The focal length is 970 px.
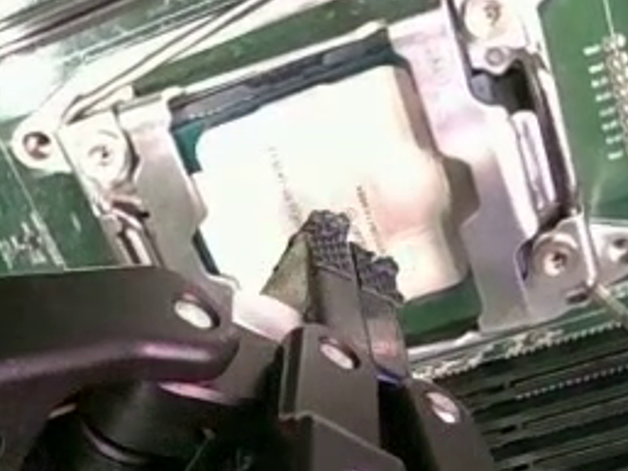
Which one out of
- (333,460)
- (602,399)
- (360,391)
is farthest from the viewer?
(602,399)

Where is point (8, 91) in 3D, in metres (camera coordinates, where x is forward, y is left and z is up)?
(0.173, 0.054, 0.025)

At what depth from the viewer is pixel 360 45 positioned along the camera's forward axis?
0.167m

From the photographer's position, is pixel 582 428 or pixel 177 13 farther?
pixel 582 428

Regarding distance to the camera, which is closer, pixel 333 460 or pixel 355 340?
pixel 333 460

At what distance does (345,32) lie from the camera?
0.168m

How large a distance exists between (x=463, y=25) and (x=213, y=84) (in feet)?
0.140

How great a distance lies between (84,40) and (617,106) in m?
0.092

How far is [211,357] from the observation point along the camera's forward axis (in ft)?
0.353

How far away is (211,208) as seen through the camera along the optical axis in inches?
6.86

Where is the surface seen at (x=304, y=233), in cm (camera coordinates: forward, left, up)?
(15.7, 0.2, 0.0)

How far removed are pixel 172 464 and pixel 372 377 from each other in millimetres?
27

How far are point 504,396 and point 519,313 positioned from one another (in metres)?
0.031

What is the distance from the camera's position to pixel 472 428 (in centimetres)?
12.2

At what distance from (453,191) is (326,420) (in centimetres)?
7.9

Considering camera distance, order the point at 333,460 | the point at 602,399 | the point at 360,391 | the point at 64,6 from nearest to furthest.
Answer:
the point at 333,460
the point at 360,391
the point at 64,6
the point at 602,399

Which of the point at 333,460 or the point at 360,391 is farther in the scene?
the point at 360,391

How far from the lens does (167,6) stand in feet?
0.545

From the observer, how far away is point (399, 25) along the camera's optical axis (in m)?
0.155

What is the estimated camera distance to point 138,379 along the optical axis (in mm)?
103

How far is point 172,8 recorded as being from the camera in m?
0.166

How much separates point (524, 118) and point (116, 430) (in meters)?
0.088

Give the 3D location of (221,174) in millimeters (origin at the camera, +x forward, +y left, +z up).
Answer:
(171, 16, 10)
